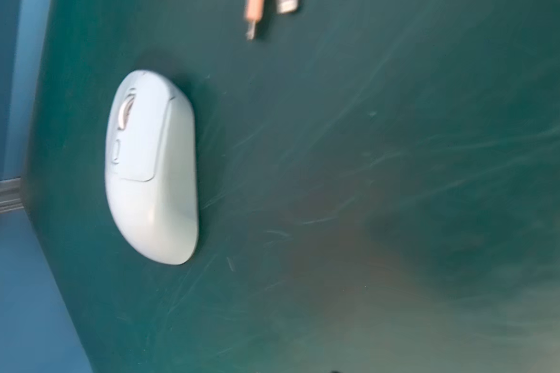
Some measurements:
- Give an estimate of the overall length of the pale white wireless mouse @ (x=151, y=169). In inches, please. Just the number.
= 4.0
- In this picture, how far from the camera is the pale white wireless mouse @ (x=151, y=169) (inches)? Just the number.
= 6.8
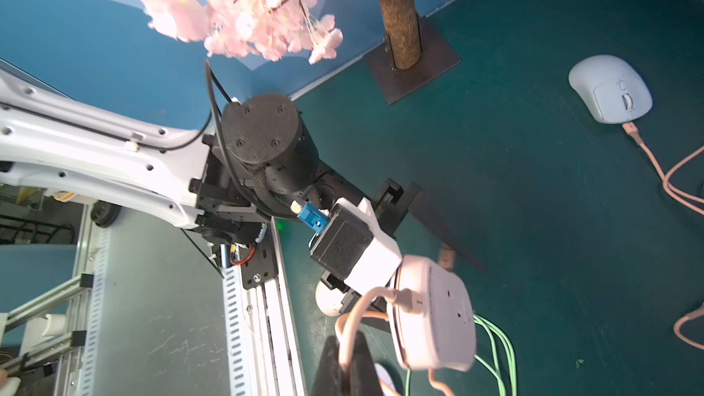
- Give an estimate of the overall length of the mouse @ (x=605, y=81). In inches, please. Just the number.
= 4.0
- In this picture, how far from the camera is the mouse @ (x=605, y=81) (inches)? Just the number.
= 14.8
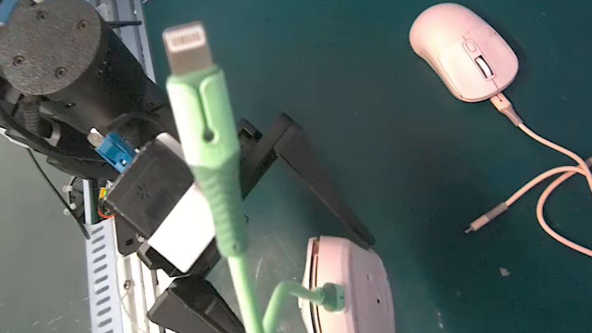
- In this picture, how far from the camera is the pale white wireless mouse @ (x=458, y=43) (inches)? Just the number.
= 15.1
